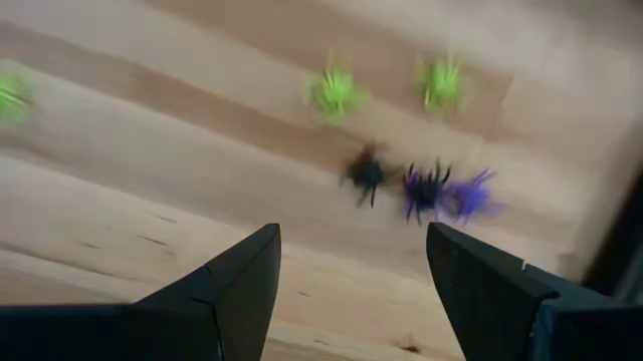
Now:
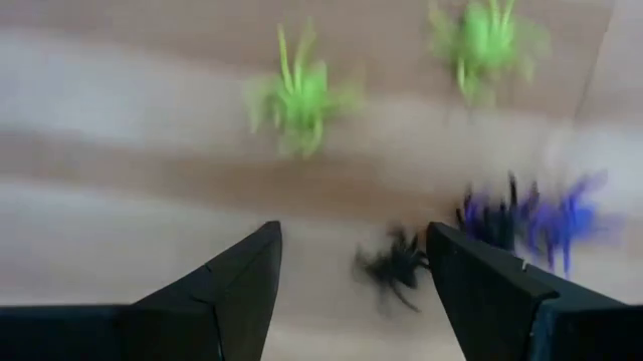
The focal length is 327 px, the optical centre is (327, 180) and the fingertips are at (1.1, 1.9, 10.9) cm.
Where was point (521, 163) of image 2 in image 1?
[452, 157]
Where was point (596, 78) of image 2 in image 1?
[500, 118]
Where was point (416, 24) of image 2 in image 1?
[407, 64]
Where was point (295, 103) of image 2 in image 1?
[331, 95]
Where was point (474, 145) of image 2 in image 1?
[426, 141]
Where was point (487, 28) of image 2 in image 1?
[444, 74]
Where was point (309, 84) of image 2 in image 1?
[342, 85]
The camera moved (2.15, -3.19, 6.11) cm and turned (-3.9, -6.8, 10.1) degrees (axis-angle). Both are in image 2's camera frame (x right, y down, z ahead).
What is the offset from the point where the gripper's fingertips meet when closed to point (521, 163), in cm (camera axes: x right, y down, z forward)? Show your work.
In image 1: (452, 157)
Lens distortion: small
Corrected for the turn = (452, 157) rotated by (3.9, 6.8, -10.1) degrees = (492, 106)
Disparity in y = 106 - 163 = -57 px
Pixels from centre = 106 - 180 = -74 px
Depth = (focal length * move down - pixels from centre * move ahead) / disparity = (327 * (-3.19) - (-74) * 6.11) / (-57) = (-1043.13 - (-452.14)) / (-57) = -590.99 / (-57) = 10.4 cm
Right of the camera = (x - centre x) * depth / focal length = (521 - 327) * 10.4 / 327 = 6.2 cm
Down from the camera = (y - centre y) * depth / focal length = (163 - 180) * 10.4 / 327 = -0.5 cm
From the fingertips = (right, down, depth) - fingertips = (6.2, -0.5, 10.4) - (1.1, 1.9, 10.9) = (5.1, -2.4, -0.5) cm
Between the fingers? no
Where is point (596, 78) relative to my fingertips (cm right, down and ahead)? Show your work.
In image 1: (500, 118)
Lens distortion: small
Corrected for the turn = (500, 118) rotated by (3.9, 6.8, -10.1) degrees = (540, 53)
Disparity in x = 540 - 596 = -56 px
Pixels from centre = 540 - 327 = 213 px
Depth = (focal length * move right - pixels from centre * move ahead) / disparity = (327 * 2.15 - 213 * 6.11) / (-56) = (703.05 - 1301.43) / (-56) = -598.38 / (-56) = 10.7 cm
Right of the camera = (x - centre x) * depth / focal length = (596 - 327) * 10.7 / 327 = 8.8 cm
Down from the camera = (y - centre y) * depth / focal length = (78 - 180) * 10.7 / 327 = -3.3 cm
From the fingertips = (right, down, depth) - fingertips = (8.8, -3.3, 10.7) - (1.1, 1.9, 10.9) = (7.7, -5.2, -0.2) cm
Between the fingers? no
